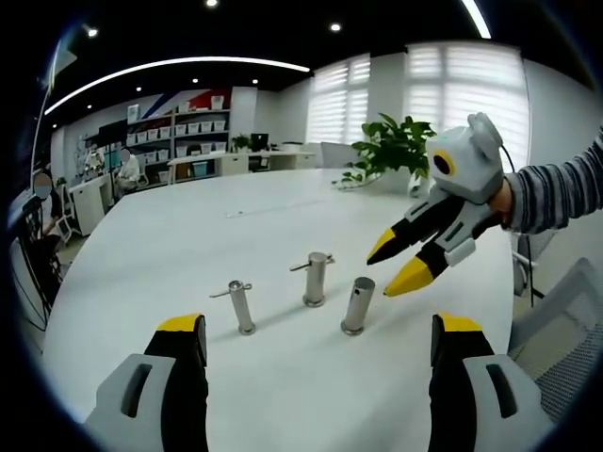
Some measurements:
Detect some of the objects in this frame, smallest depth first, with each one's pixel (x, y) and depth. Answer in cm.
- green potted plant: [393, 153]; 74.4 cm
- white desk: [226, 163]; 251.4 cm
- black computer monitor: [258, 141]; 328.4 cm
- white storage bin: [164, 132]; 330.3 cm
- white storage bin: [152, 156]; 333.3 cm
- white storage bin: [164, 153]; 349.9 cm
- white storage bin: [180, 129]; 350.0 cm
- white storage bin: [193, 128]; 368.2 cm
- white storage bin: [217, 102]; 374.9 cm
- white storage bin: [205, 126]; 384.2 cm
- white storage bin: [219, 125]; 401.7 cm
- white storage bin: [219, 146]; 418.1 cm

